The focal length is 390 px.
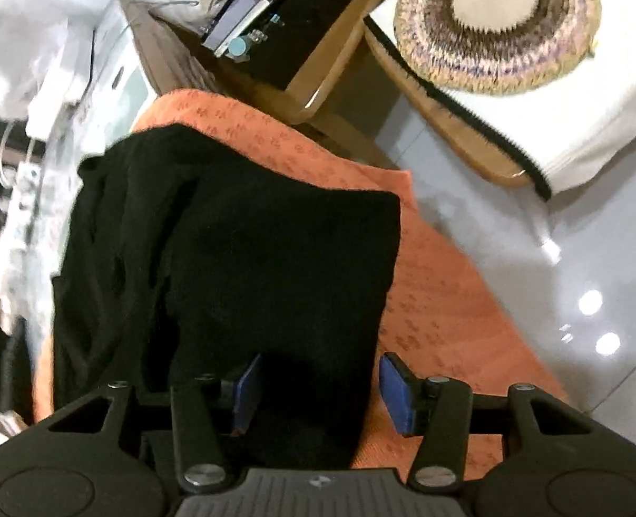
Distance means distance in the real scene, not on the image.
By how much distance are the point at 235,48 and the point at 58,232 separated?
433 millimetres

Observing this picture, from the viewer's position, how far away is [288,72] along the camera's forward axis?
2.319 ft

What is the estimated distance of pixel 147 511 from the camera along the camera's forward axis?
0.045 meters

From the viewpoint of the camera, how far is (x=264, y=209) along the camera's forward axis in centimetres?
17.3

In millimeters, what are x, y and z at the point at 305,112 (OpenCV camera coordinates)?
(-23, -273, 703)

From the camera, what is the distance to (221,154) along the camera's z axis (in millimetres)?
215

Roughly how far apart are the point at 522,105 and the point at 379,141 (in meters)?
0.700

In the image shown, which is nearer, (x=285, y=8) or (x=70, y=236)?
(x=70, y=236)

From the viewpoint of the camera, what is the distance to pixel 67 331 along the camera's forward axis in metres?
0.306

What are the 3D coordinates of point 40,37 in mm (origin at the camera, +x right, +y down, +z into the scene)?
(-540, -433, 533)

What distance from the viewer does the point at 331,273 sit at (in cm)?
16.8

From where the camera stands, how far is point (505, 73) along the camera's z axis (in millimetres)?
448

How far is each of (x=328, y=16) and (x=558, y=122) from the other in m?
0.490

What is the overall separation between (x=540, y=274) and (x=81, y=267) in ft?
2.838

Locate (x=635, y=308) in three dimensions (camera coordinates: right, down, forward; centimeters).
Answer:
(67.9, 10.2, 63.8)

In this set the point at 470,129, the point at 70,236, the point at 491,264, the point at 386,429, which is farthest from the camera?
the point at 491,264

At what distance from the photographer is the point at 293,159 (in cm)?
32.8

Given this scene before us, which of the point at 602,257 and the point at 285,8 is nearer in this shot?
the point at 285,8

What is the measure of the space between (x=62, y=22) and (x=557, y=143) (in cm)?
93.7

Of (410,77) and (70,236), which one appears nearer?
(70,236)

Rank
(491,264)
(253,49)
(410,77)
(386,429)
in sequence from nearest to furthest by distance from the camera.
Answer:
(386,429)
(410,77)
(253,49)
(491,264)

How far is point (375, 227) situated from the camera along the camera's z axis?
0.175 meters

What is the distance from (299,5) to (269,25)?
7.3 cm
